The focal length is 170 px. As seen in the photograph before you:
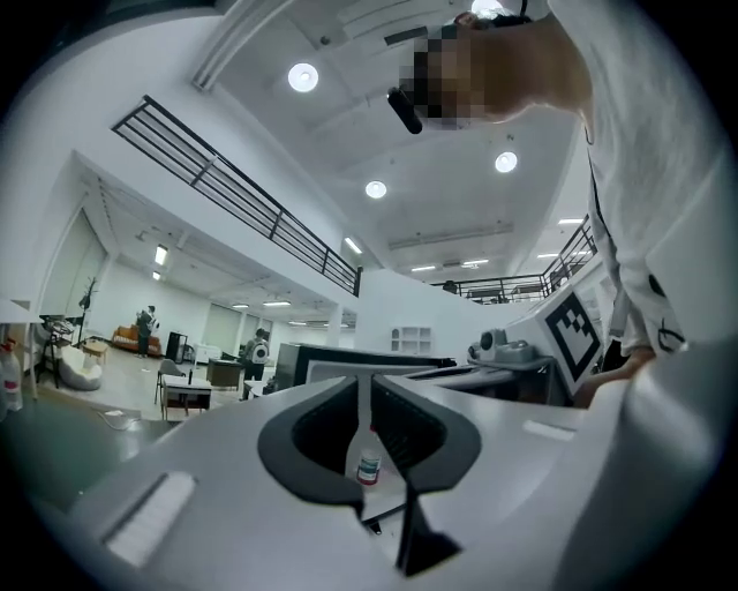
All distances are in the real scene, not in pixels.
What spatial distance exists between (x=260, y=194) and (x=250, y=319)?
523.2 cm

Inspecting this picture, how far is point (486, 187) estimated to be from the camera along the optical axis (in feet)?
13.41

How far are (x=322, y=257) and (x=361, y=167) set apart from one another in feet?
9.05

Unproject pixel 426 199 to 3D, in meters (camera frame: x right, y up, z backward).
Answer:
(1.959, 2.906, -4.944)

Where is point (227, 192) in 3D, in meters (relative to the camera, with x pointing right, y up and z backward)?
(-2.136, 1.562, -2.109)

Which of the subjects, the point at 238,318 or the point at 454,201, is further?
the point at 238,318

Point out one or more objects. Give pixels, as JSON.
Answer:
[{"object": "small upright bottle", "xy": [367, 464]}]

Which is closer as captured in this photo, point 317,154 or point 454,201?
point 317,154

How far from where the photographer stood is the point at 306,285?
133.56 inches

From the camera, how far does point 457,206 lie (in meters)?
4.96

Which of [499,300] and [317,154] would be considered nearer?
[317,154]

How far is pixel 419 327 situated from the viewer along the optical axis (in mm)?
4024

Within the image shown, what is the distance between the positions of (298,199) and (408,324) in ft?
13.02

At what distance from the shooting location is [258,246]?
2466mm

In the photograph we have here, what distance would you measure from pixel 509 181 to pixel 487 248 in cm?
328.5

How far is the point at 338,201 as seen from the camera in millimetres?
4753

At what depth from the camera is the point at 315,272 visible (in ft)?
12.05

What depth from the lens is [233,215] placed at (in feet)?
6.81
